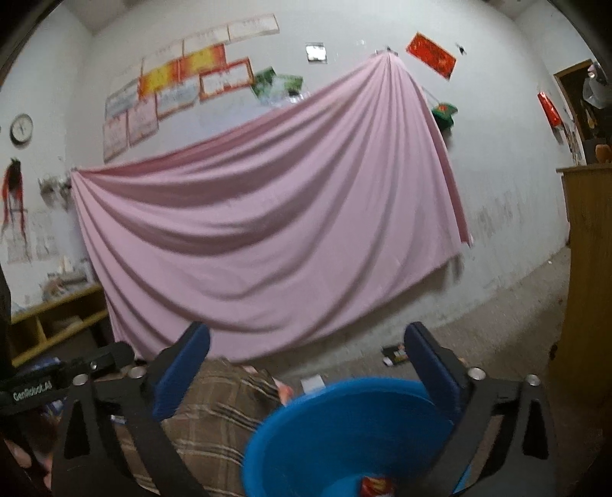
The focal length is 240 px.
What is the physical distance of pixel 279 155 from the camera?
0.888 meters

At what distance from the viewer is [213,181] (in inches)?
34.44

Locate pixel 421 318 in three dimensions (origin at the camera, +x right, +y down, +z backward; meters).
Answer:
(0.601, 0.324, -1.062)

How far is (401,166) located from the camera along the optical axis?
908mm

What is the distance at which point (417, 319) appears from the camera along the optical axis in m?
1.061

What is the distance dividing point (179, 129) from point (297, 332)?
107.7cm

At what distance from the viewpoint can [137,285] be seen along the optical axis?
85.3cm

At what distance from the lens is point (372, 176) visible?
3.026ft

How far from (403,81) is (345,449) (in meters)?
1.396

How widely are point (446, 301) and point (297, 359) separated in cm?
81.9

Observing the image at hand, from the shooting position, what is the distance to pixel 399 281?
3.100ft

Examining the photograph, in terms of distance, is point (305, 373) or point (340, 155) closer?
point (340, 155)

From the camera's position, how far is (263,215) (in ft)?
2.960

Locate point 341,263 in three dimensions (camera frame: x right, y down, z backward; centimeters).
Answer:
(15.2, 3.4, -93.1)

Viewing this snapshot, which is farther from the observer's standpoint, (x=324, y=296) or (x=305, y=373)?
(x=305, y=373)

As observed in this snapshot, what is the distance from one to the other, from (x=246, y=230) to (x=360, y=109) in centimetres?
73.3

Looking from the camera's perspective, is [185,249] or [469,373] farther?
[185,249]
